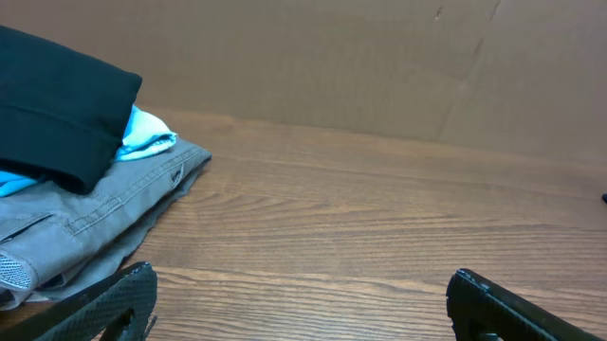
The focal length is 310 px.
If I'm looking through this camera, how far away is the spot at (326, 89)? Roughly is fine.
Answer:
Looks like 584 mm.
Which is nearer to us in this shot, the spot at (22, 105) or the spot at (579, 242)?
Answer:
The spot at (22, 105) is the nearer one.
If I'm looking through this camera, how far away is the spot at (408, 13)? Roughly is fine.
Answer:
516 mm from the camera.
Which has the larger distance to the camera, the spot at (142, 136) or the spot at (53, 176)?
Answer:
The spot at (142, 136).
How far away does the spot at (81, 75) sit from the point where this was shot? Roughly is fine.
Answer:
It's about 300 mm away.
